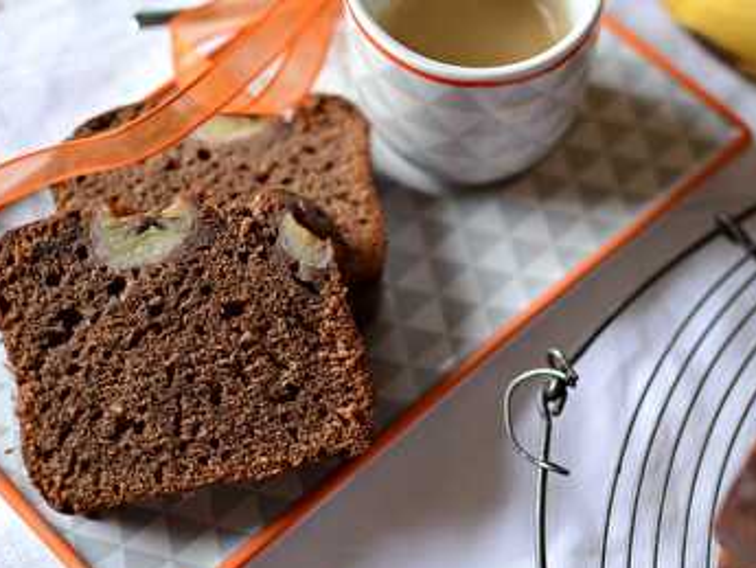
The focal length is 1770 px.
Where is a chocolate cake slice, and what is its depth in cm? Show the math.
Location: (178, 349)
Endpoints: (7, 354), (358, 345)
Size in the image = √((358 - 7)² + (354 - 345)²) = 351 px
Real size ≈ 9.0 cm
Depth = focal length · real size / size in the image = 1770 · 9.0 / 351 = 45.4 cm
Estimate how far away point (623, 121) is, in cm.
52.1
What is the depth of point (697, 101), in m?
0.523
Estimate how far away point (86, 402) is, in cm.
44.7
